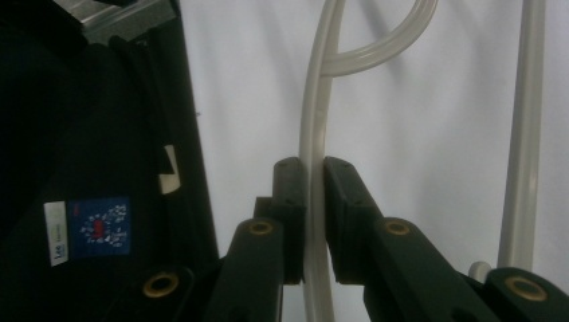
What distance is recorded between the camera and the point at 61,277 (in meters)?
0.218

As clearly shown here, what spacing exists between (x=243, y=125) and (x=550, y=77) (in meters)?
0.189

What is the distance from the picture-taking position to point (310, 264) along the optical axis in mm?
87

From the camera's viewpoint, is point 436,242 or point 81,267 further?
point 81,267

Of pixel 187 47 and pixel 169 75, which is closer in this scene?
pixel 187 47

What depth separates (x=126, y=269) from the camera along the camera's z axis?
23.7cm

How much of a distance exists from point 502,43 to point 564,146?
0.071m

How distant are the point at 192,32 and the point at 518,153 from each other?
0.252 metres

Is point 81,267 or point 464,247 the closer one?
point 464,247

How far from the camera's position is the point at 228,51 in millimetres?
235

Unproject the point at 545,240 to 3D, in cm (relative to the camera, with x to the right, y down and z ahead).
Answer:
(12.4, 3.8, 13.8)

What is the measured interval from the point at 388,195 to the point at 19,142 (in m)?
0.280

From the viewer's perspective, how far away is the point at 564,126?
0.518 ft

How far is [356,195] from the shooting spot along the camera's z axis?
7.7cm

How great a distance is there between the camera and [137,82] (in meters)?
0.315

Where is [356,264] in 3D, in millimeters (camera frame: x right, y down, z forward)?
(19, 28, 77)

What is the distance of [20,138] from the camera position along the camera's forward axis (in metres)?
0.232

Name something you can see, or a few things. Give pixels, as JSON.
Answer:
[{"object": "hanger", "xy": [316, 114]}]
